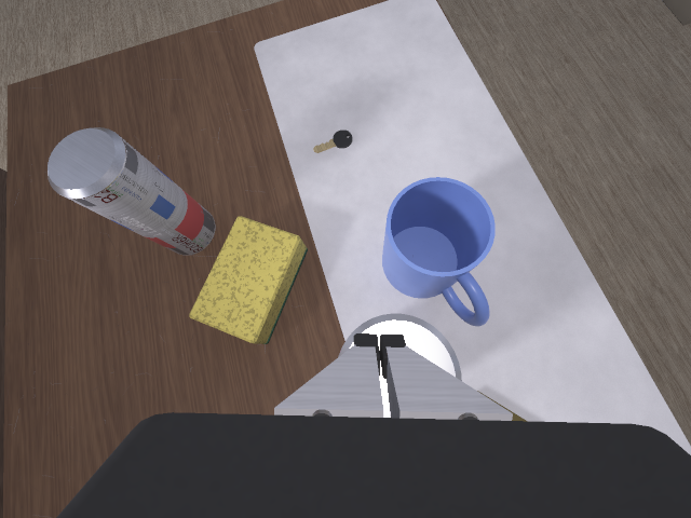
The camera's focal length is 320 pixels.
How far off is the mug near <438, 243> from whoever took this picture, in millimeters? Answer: Approximately 304 mm.
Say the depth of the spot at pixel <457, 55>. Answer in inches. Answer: The spot at pixel <457, 55> sits about 14.5 in away.
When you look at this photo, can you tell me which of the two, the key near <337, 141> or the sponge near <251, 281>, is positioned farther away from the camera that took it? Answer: The key, by depth.
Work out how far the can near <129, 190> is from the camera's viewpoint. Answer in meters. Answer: 0.216 m.
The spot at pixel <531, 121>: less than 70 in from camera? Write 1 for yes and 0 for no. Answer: 1
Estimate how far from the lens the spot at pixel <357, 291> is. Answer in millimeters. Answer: That's 301 mm.
